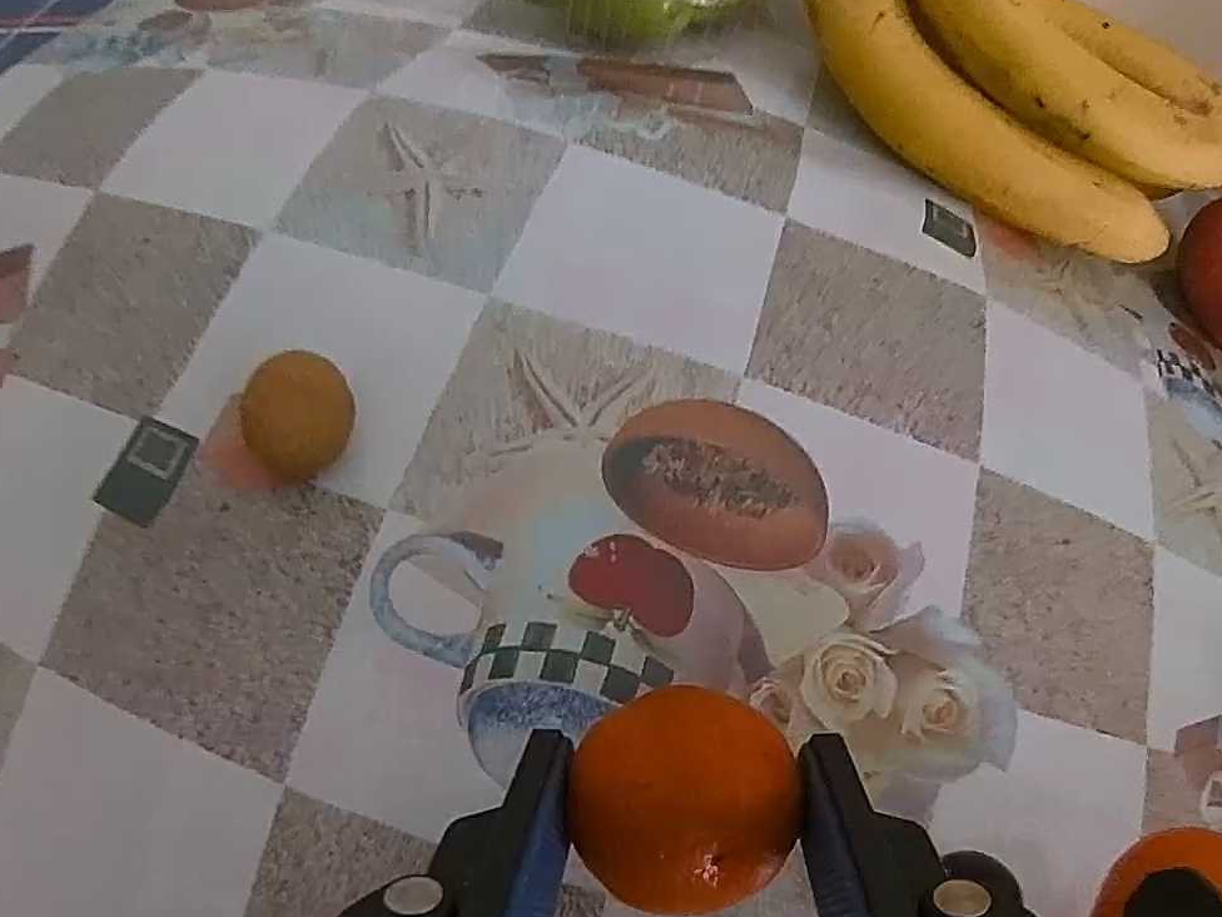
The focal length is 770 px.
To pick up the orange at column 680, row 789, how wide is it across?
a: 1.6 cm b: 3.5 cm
b
